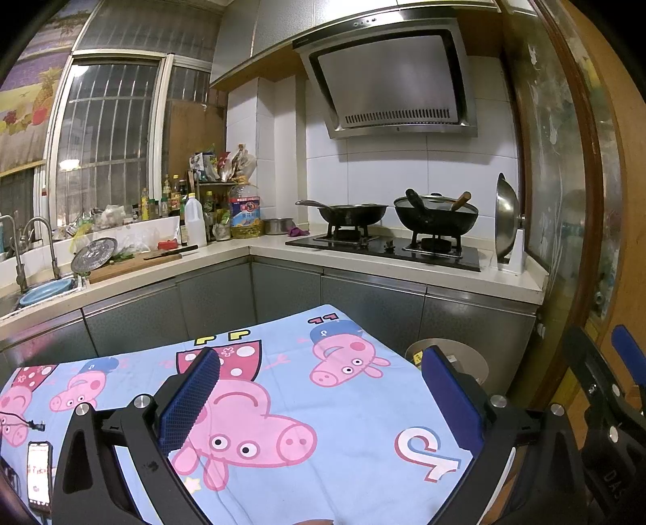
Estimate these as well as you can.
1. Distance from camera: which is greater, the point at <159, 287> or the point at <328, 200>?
the point at <328, 200>
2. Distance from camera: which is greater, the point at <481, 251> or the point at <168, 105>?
the point at <168, 105>
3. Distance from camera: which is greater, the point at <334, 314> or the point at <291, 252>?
the point at <291, 252>
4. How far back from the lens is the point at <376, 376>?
43.9 centimetres
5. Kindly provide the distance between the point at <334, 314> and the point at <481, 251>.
71.9 centimetres
